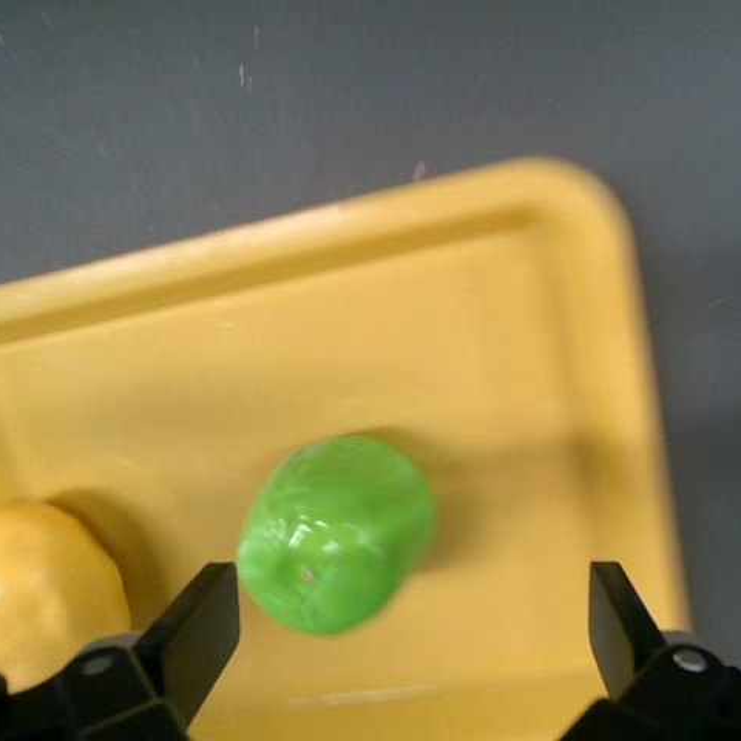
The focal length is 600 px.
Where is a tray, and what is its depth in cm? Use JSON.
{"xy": [592, 311], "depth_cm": 22.6}
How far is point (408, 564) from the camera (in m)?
0.217
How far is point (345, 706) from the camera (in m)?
0.300
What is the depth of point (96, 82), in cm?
24.1
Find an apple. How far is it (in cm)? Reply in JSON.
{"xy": [337, 533], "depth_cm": 19.6}
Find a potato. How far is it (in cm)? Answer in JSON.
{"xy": [28, 587], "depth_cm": 25.6}
